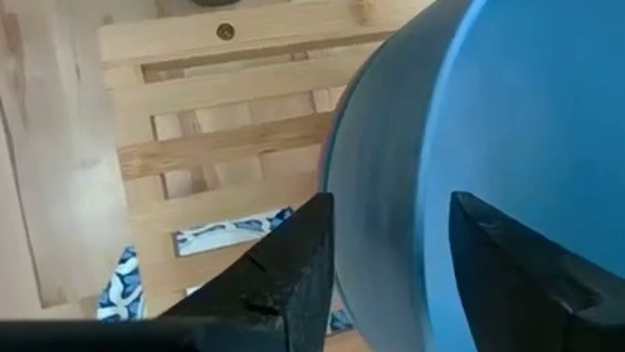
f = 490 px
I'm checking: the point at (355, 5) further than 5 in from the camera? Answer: yes
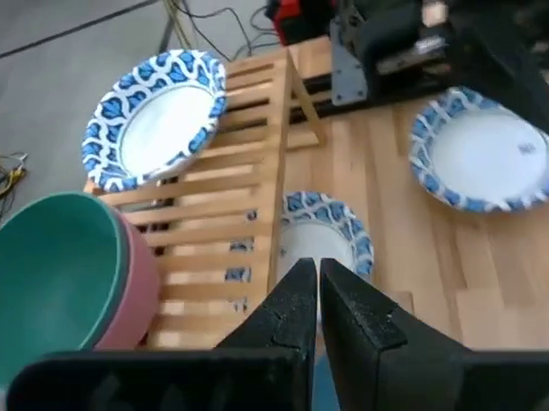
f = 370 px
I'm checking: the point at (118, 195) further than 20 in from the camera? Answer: no
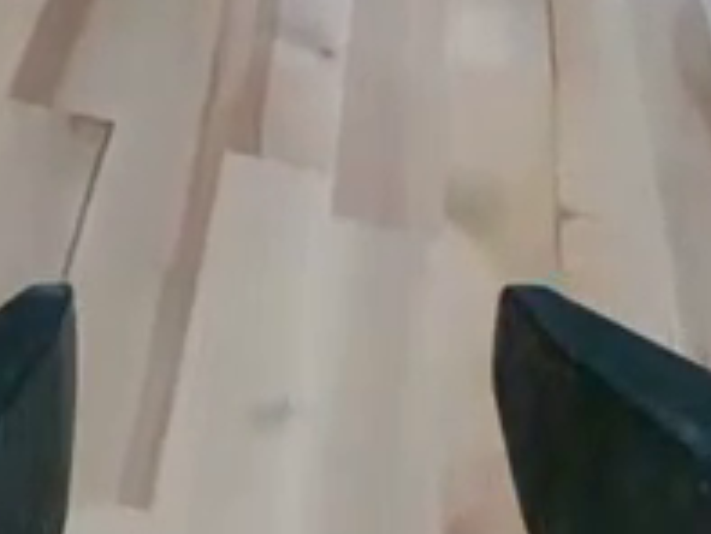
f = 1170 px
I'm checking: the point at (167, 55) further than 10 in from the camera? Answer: yes
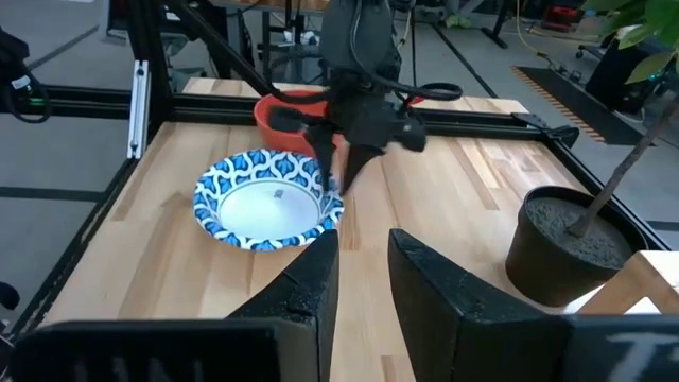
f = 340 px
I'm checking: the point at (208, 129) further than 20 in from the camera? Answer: yes
